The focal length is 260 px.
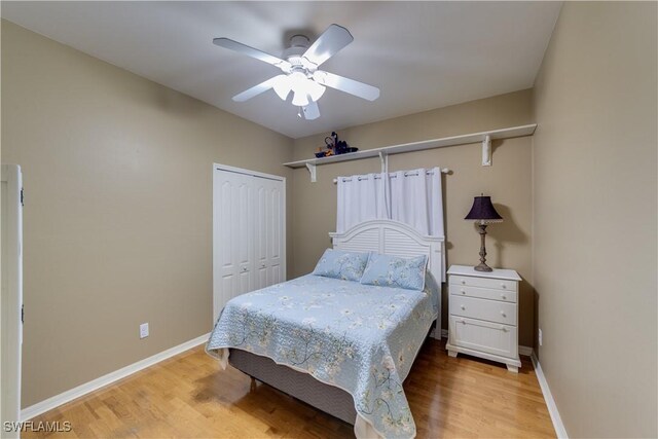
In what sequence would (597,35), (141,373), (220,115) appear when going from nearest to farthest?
(597,35), (141,373), (220,115)

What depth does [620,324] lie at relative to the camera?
3.08 feet

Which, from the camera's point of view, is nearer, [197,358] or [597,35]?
[597,35]

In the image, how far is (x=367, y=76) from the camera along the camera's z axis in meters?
2.32

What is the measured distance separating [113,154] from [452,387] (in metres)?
3.29

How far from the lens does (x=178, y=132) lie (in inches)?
103

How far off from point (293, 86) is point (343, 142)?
5.25ft

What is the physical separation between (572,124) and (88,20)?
296 centimetres

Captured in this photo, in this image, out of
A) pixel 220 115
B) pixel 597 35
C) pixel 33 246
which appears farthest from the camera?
pixel 220 115

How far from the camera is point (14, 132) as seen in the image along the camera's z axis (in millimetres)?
1710

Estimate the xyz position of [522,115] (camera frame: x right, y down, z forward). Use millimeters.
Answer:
(1877, -1006, 2561)

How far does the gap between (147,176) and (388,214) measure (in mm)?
2498

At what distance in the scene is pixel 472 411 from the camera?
178 cm

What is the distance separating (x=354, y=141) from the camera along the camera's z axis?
3535 millimetres

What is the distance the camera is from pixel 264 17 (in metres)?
1.66

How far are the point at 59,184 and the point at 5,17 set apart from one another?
1042 millimetres

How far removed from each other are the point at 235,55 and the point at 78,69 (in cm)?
117

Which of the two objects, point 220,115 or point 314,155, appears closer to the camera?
point 220,115

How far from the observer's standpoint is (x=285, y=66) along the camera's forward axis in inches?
68.7

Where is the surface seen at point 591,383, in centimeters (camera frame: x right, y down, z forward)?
(116, 73, 117)

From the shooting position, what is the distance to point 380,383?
1411 mm

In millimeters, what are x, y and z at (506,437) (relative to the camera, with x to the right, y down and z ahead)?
(1049, 1290, 1564)

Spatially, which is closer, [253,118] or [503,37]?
[503,37]
